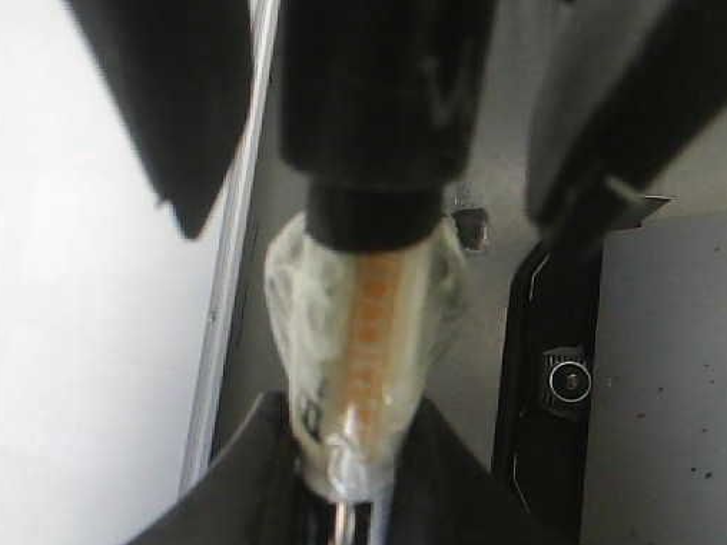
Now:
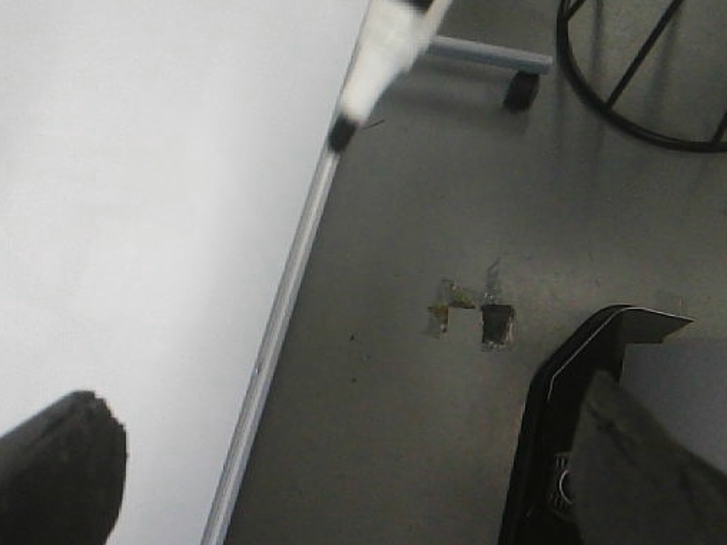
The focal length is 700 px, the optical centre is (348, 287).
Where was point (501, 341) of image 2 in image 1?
[477, 246]
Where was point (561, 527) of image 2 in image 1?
[555, 424]
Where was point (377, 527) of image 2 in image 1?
hidden
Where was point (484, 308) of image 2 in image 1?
[456, 214]
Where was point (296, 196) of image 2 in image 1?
hidden
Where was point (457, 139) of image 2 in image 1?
hidden
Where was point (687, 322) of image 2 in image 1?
[666, 201]
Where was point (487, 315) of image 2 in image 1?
[460, 221]
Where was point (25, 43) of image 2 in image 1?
out of view
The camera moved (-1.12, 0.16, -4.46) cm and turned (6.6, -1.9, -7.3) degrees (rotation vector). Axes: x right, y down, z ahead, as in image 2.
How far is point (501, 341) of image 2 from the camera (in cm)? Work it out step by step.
Match in image 1: (477, 246)
Lens distortion: small
Without the rotation = (477, 246) rotated by (-6.6, 1.9, 7.3) degrees = (500, 345)
Shift in y = 345 − 341 = 4 px, too small to triangulate
Depth by eye ≈ 108.8 cm
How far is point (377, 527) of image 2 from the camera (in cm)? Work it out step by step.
Match in image 1: hidden, so can't triangulate
Depth by eye ≈ 103.7 cm
